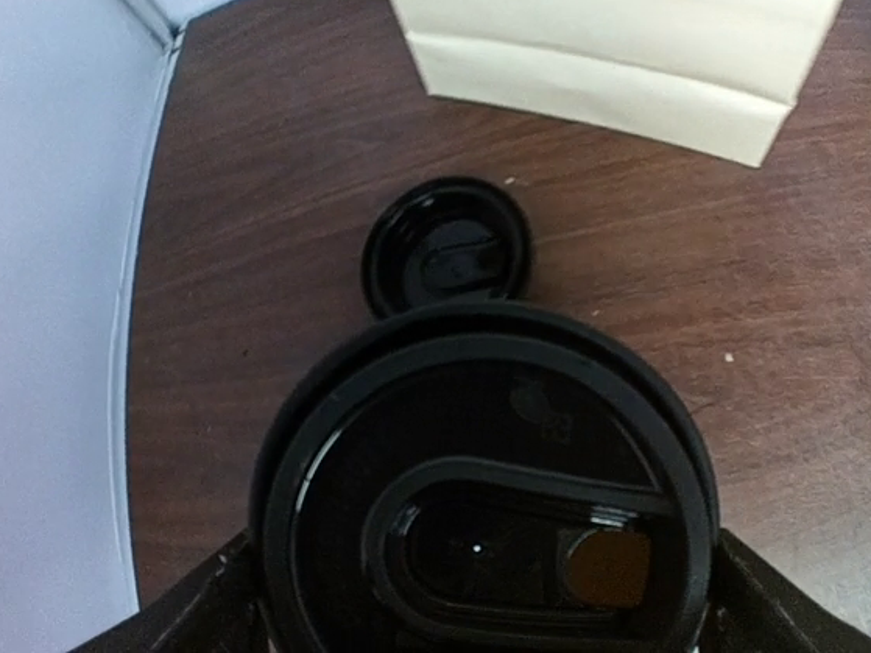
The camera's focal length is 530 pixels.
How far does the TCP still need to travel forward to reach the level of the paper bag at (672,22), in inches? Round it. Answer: 7
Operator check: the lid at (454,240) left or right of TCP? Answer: left
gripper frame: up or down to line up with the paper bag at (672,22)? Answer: up
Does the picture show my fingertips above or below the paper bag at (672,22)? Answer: below
